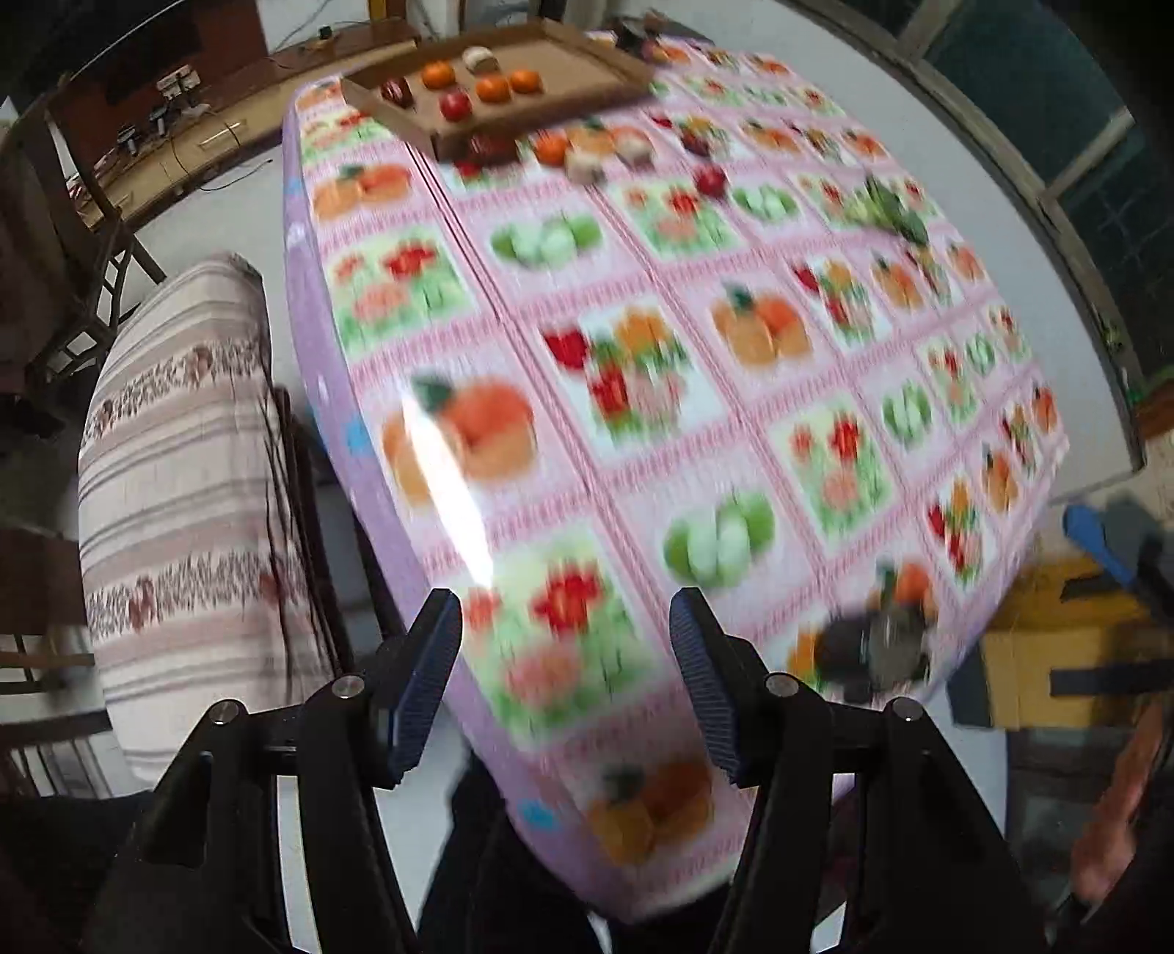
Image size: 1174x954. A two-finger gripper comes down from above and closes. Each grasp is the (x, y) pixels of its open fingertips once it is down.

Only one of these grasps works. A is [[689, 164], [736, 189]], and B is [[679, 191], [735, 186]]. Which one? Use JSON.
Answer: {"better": "B", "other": "slips"}

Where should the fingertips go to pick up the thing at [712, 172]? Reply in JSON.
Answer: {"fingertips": [[682, 175], [732, 200]]}

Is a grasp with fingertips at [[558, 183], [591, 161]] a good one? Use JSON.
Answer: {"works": true}

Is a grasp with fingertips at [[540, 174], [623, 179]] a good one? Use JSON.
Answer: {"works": true}

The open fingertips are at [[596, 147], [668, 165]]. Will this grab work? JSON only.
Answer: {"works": true}

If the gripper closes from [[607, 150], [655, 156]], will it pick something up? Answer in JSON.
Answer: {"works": true}

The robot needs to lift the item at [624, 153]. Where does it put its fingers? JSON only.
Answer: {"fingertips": [[605, 164], [655, 151]]}

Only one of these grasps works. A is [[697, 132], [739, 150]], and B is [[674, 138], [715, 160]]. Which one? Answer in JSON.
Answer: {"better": "B", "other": "misses"}

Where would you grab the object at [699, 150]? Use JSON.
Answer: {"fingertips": [[667, 148], [721, 151]]}

